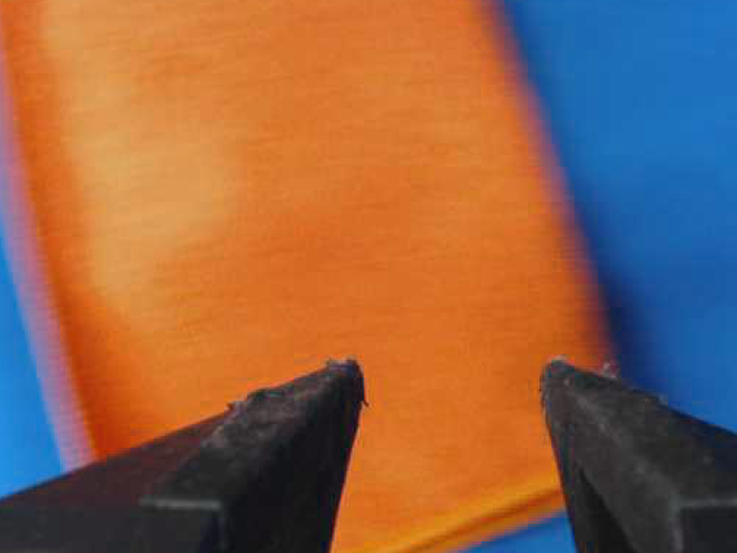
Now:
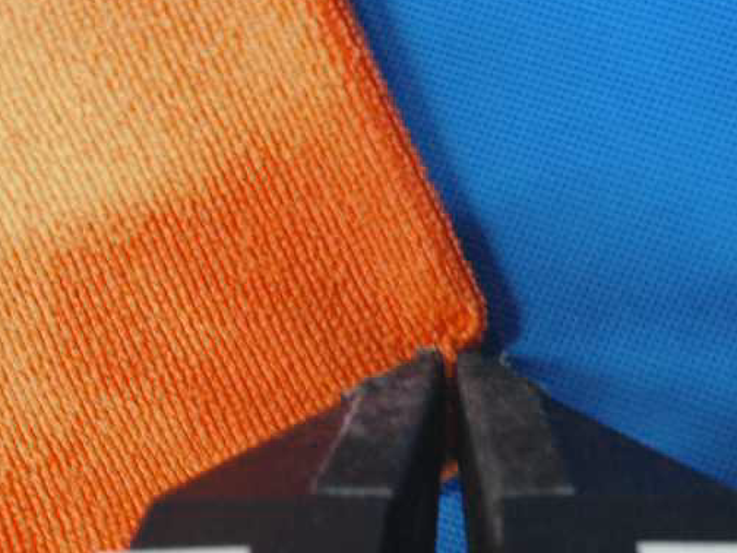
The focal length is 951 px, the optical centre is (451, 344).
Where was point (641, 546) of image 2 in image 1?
on the gripper
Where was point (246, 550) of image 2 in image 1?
on the gripper
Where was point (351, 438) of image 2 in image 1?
on the gripper
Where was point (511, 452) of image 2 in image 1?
on the gripper
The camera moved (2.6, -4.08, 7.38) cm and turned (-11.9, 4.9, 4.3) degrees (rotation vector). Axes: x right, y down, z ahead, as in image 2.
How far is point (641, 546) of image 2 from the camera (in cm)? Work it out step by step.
Same point in image 1: it moves with the camera, so can't triangulate
Depth ~ 7.8 cm
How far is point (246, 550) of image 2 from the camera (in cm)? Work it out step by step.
Same point in image 1: it moves with the camera, so can't triangulate
Depth ~ 7.8 cm
